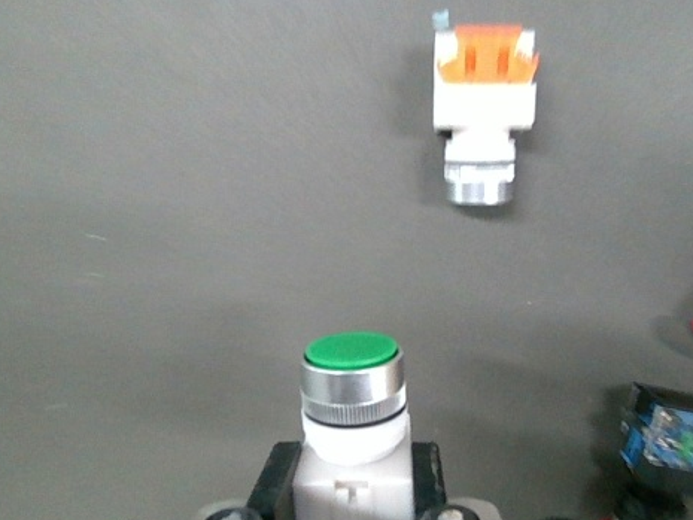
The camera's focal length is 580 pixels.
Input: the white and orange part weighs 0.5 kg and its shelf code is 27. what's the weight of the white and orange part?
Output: it weighs 0.5 kg.
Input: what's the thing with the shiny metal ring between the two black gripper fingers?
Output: it's a push button with a white body.
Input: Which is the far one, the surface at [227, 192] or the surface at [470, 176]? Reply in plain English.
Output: Between the surface at [227, 192] and the surface at [470, 176], the object deeper in the scene is the surface at [227, 192].
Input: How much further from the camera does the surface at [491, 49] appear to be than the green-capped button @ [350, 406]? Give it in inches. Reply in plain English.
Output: In this image, the surface at [491, 49] is behind the green-capped button @ [350, 406] by roughly 2.7 inches.
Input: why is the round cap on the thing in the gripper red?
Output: the cap isn't red, it's green.
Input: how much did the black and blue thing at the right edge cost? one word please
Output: unknown
